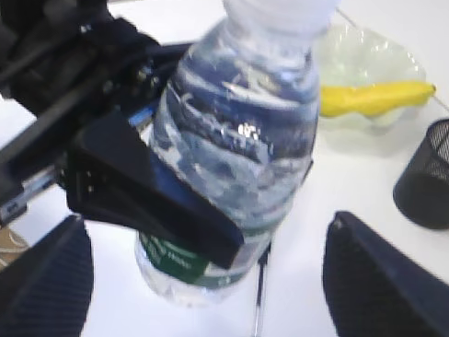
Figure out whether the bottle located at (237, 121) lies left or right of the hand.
Right.

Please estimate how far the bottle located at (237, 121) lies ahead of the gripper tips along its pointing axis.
7.2 cm.

